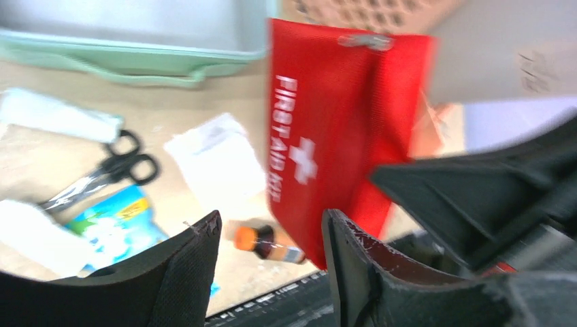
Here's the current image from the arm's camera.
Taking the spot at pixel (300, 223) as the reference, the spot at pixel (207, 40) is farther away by 11.3 centimeters.
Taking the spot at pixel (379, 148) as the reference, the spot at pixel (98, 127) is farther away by 10.3 centimeters.
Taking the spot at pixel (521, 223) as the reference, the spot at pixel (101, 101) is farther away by 14.7 centimeters.
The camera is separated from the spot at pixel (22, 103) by 26.1 centimeters.
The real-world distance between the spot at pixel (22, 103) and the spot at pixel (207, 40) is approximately 19.1 centimeters.
